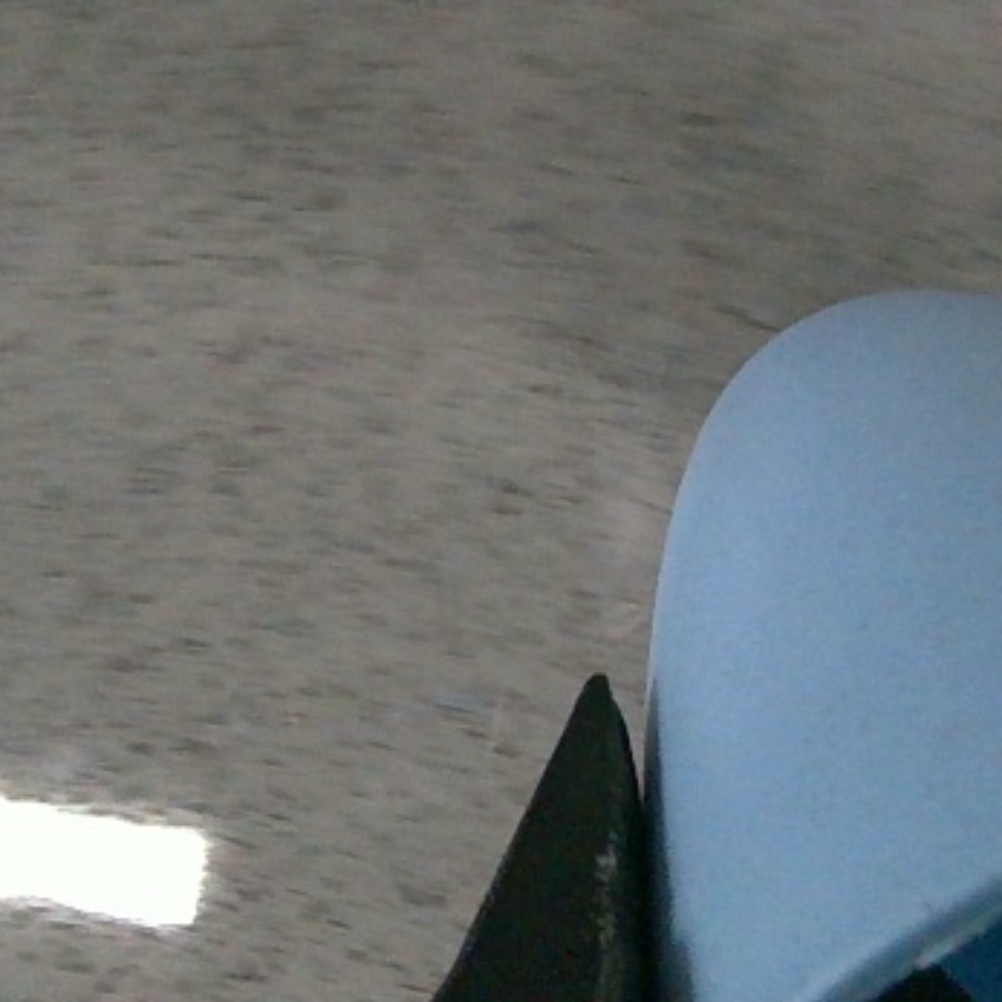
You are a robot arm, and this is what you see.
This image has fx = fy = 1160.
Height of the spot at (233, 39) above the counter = 0.0 centimeters
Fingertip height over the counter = 9.6 centimeters
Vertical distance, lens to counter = 19.6 centimeters
